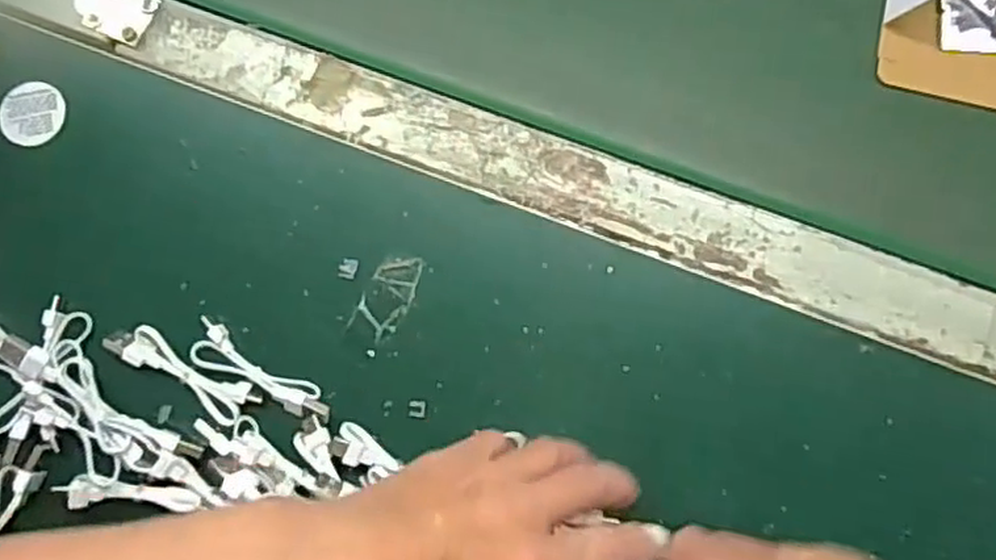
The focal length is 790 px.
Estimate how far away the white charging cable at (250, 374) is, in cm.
38.6
